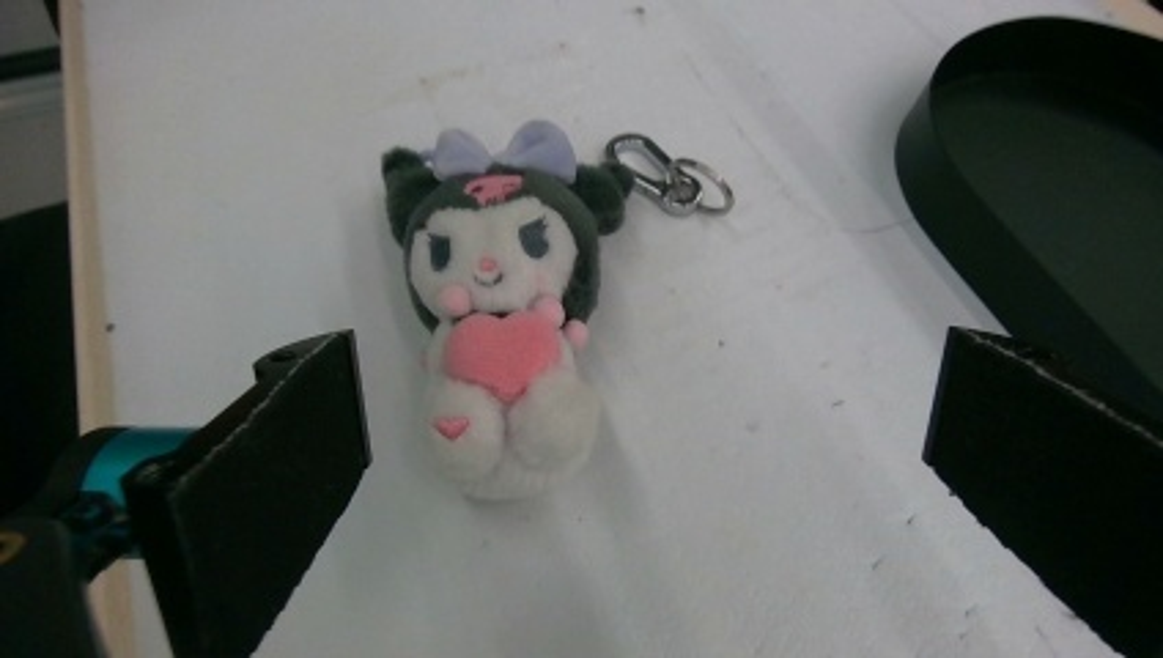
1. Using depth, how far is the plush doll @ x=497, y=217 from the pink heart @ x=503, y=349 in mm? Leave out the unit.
41
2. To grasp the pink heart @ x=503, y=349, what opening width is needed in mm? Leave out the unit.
29
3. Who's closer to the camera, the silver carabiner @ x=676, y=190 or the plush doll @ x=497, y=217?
plush doll
